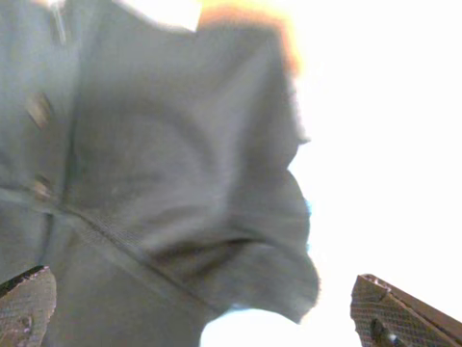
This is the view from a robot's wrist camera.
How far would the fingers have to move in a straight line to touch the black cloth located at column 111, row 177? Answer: 3.9 inches
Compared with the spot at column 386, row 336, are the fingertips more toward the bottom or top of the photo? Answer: top
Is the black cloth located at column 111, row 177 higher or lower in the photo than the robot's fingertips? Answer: higher
